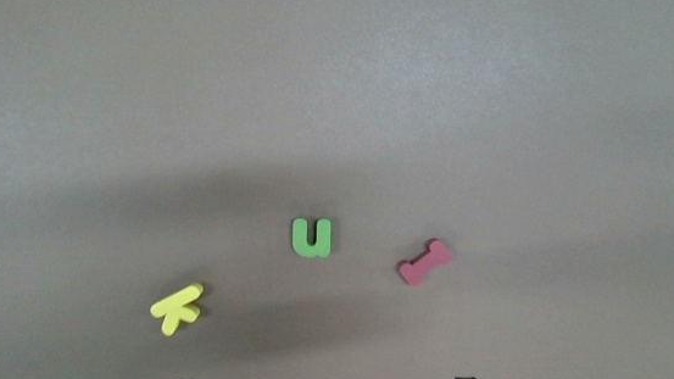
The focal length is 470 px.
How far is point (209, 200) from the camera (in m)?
0.288
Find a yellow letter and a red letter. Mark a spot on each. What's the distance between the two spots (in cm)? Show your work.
Yellow letter: pixel (179, 307), depth ≈ 29.1 cm
Red letter: pixel (423, 262), depth ≈ 29.4 cm
Offset in the image plane ≈ 15.4 cm
Depth offset = 29.4 - 29.1 = 0.3 cm
Total distance = sqrt(offset in the image plane^2 + depth offset^2) = sqrt(15.4^2 + 0.3^2) = 15.4 cm
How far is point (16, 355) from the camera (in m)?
0.300
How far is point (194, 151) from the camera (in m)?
0.283
